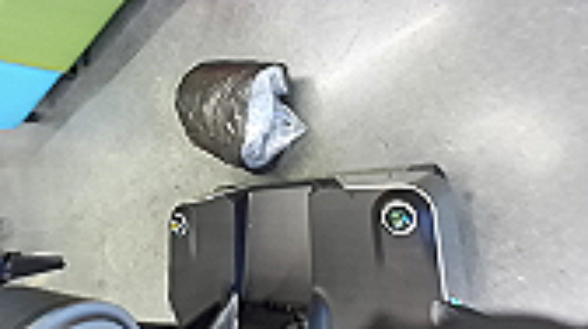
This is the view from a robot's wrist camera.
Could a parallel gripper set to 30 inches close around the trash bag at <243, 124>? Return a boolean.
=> true
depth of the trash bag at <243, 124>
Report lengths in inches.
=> 31.9 inches
